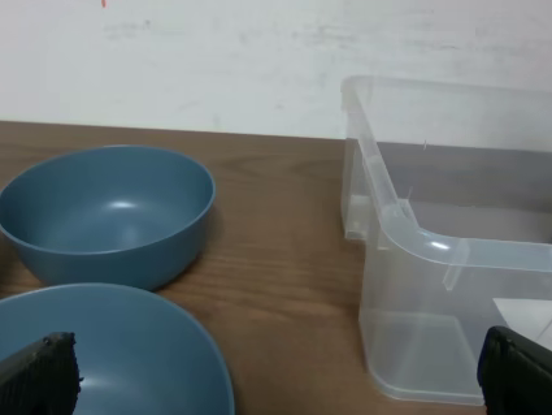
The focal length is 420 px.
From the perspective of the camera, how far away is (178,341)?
23.6 centimetres

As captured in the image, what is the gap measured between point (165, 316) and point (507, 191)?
0.397 m

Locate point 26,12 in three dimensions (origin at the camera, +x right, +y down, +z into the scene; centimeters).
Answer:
(-31.7, -24.7, 52.3)

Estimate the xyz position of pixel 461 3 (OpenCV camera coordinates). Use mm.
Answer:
(230, -253, 519)

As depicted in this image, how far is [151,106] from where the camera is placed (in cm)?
59.1

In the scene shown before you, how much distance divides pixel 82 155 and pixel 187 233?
0.155 metres

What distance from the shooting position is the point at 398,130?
1.408 feet

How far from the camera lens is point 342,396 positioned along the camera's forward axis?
27.1cm

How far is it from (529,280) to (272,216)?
0.892 ft

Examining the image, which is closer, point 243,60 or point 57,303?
point 57,303

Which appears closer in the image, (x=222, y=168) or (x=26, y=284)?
(x=26, y=284)

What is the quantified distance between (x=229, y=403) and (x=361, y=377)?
0.127 metres

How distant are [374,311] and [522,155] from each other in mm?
292

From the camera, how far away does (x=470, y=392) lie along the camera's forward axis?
0.868 feet

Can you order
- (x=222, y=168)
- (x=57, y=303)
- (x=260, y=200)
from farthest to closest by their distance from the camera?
(x=222, y=168) > (x=260, y=200) > (x=57, y=303)

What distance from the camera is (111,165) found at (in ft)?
1.323

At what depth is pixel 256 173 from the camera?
1.694 feet

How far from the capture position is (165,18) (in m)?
0.528

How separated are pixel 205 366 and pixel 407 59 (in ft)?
1.592

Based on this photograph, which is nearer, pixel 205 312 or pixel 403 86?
pixel 205 312

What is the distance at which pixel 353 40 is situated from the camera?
1.783 feet

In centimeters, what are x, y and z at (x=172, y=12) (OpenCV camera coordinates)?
(-13.1, -24.5, 52.4)

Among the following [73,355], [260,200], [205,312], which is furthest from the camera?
[260,200]
